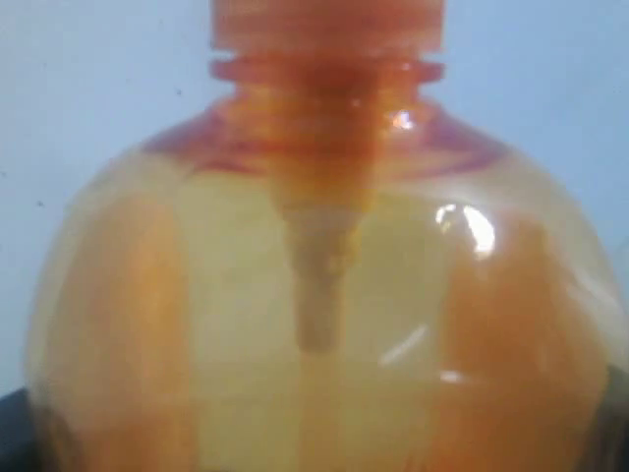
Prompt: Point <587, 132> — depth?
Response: 36.8 cm

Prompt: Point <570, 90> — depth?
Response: 35.8 cm

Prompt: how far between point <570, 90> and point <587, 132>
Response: 3.5 cm

